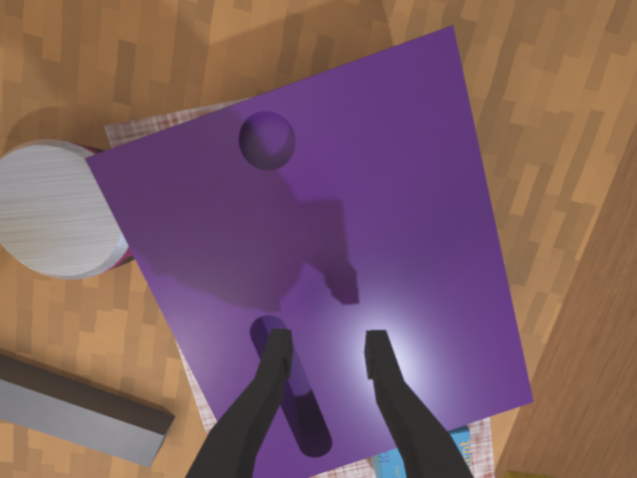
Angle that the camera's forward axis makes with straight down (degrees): 10
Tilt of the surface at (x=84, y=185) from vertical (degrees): 90
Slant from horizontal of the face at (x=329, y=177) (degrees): 0
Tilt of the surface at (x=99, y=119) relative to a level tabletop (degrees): 0
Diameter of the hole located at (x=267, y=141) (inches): 1
